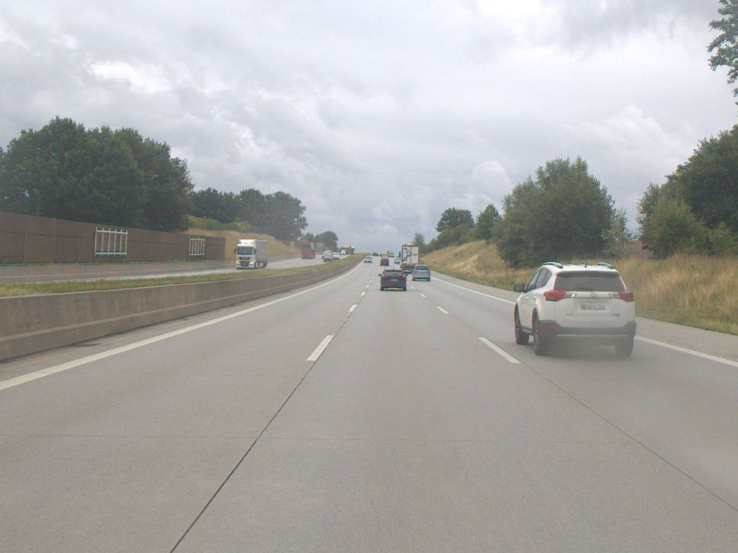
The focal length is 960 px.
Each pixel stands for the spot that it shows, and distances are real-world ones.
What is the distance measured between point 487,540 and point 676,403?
21.4 ft

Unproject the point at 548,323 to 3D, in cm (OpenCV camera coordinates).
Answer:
(317, 80, 1682)

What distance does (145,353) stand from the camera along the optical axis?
17.2 metres

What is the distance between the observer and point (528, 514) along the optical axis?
606cm

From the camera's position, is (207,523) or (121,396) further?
(121,396)

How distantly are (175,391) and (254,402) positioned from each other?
1.42 meters

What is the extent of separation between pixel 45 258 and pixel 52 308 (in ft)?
195

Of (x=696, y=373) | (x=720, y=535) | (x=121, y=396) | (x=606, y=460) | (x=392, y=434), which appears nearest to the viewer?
(x=720, y=535)

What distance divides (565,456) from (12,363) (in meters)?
10.3

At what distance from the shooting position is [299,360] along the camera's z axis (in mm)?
16146

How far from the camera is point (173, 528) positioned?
5.67 m

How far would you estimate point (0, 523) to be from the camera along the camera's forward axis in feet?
19.2

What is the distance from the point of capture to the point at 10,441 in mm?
8554

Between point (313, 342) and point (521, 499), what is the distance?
13.8 metres

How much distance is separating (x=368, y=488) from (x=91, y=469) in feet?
7.03

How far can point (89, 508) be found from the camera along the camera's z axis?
620 cm

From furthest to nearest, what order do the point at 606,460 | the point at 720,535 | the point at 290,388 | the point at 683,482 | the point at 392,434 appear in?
the point at 290,388, the point at 392,434, the point at 606,460, the point at 683,482, the point at 720,535

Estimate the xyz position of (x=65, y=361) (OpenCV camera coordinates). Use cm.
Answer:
(-485, 130, 1564)

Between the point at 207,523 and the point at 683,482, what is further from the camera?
the point at 683,482

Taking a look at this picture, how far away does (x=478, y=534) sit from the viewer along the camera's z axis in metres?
5.56

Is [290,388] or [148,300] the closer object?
[290,388]

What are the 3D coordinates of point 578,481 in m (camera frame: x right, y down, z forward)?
(1.55, 1.45, 7.04)

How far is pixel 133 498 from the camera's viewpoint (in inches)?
257
